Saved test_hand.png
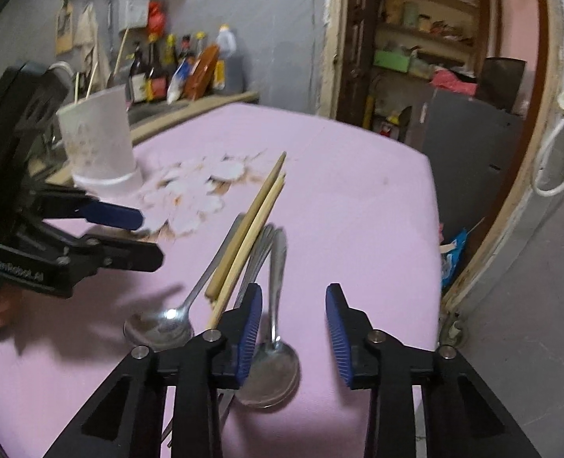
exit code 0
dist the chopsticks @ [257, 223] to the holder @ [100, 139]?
8.3 inches
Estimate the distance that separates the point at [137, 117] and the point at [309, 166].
28.3 inches
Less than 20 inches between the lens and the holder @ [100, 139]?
yes
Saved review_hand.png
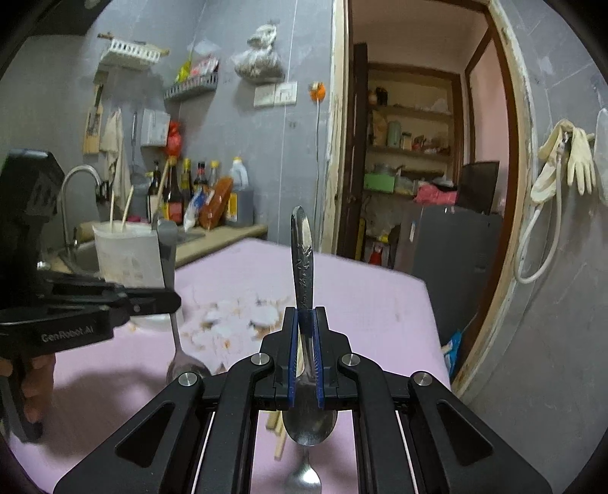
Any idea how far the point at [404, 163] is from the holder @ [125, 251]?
79.7 inches
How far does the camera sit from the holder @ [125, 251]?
8.9 inches
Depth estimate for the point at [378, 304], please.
14.3 inches
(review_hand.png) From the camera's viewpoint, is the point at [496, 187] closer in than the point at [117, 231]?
no
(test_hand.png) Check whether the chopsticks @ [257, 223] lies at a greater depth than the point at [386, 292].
yes
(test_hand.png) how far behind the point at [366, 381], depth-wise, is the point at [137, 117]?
23.8 inches
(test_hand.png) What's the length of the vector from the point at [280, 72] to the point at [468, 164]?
34.7 inches
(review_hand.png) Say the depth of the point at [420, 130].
64.6 inches
